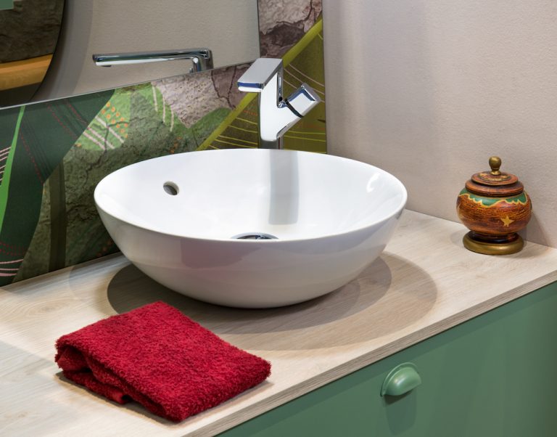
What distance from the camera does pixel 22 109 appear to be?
1271 millimetres

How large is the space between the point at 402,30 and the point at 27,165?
2.52 ft

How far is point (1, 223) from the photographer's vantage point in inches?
50.1

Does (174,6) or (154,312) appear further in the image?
(174,6)

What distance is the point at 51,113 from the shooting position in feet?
4.28

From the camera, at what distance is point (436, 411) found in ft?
3.87

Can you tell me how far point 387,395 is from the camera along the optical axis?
3.60 feet

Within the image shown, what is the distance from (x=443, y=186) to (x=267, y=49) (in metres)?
0.48

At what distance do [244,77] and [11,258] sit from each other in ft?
1.70

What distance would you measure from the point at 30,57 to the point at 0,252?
340 mm

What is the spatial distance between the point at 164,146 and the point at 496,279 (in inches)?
26.9

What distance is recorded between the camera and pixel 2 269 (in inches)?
50.8

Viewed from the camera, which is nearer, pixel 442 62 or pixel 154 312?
pixel 154 312

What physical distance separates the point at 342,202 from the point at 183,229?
300 mm

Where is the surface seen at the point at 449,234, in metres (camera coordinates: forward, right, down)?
(1.43, 0.33, 0.03)

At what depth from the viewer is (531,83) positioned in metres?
1.29

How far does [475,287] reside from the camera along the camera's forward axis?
1.22 m

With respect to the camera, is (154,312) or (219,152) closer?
(154,312)

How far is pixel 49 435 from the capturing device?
880 millimetres

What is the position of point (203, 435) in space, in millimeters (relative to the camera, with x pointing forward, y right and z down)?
(892, -91, 262)

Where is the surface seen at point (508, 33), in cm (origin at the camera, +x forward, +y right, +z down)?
(130, 40, -33)
